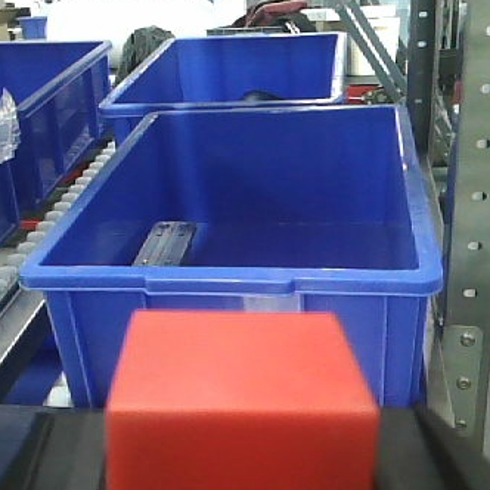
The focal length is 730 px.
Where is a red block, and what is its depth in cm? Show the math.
Pixel: (242, 415)
Edges: (108, 470), (371, 470)
Size in the image = 371 − 108 = 263 px
Real size ≈ 3.1 cm
Distance from the camera = focal length × real size / size in the image = 730 × 3.1 / 263 = 8.6 cm
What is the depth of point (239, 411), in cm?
8.2
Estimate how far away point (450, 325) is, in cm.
73.2
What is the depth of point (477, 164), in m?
0.679
